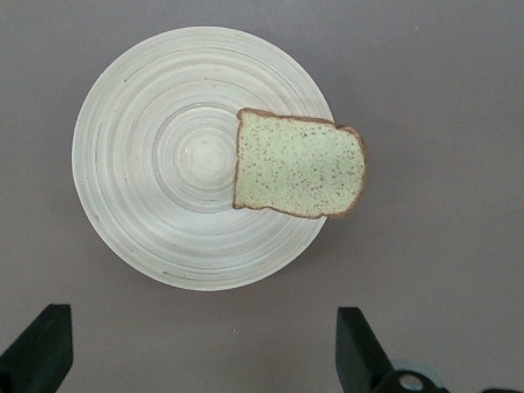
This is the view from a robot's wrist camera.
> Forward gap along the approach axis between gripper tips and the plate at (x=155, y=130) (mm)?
363 millimetres.
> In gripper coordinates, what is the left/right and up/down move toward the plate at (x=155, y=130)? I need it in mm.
Left 83 millimetres, then up 49 millimetres.
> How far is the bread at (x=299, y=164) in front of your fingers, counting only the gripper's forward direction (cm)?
32.6 centimetres.
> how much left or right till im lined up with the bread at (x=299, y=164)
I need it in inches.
Right 3.1 inches.
